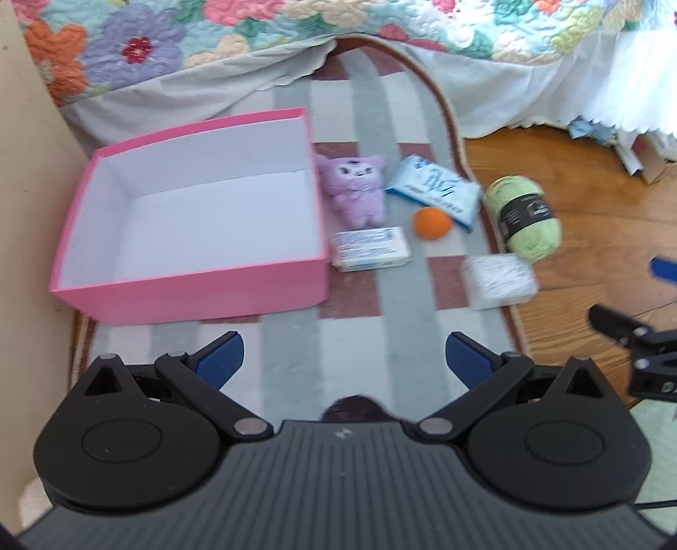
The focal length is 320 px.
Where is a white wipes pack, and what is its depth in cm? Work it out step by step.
Pixel: (370, 248)
Endpoints: (368, 229), (373, 269)
Apparent size = sqrt((373 - 368)^2 + (269 - 229)^2) = 40 px
Physical size: about 4.6 cm
Depth = focal length * physical size / apparent size = 320 * 4.6 / 40 = 36.8 cm
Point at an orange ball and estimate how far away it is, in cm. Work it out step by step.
Pixel: (431, 224)
Endpoints: (417, 210), (444, 237)
Apparent size = sqrt((444 - 417)^2 + (237 - 210)^2) = 38 px
Physical size: about 4.7 cm
Depth = focal length * physical size / apparent size = 320 * 4.7 / 38 = 39.6 cm
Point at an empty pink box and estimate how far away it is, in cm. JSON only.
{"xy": [105, 291], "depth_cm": 23.1}
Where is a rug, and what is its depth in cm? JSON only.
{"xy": [295, 351], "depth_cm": 31.6}
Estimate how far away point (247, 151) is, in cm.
37.4
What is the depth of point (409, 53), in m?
0.40
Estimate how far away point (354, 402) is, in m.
0.29
